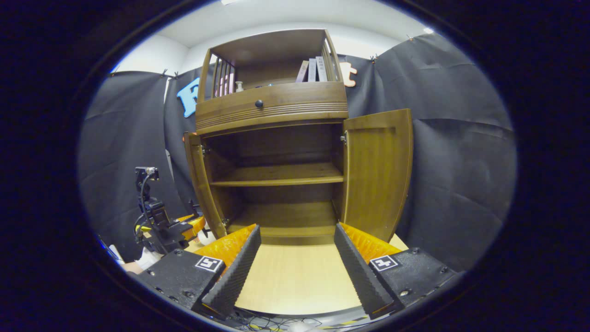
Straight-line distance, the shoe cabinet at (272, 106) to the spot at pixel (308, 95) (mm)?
Just about 118 millimetres.

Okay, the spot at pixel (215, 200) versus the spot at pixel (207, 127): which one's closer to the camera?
The spot at pixel (207, 127), it seems.

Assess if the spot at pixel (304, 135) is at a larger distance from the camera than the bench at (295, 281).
yes

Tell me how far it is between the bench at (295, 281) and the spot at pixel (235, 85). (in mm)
I'd say 1134 millimetres.

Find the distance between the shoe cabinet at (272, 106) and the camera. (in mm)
Somewhere near 408 millimetres.

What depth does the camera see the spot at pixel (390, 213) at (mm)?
That's 225 millimetres.

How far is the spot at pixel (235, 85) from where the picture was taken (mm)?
It's 681 millimetres away.

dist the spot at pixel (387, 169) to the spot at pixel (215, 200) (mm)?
Somewhere around 600 millimetres.

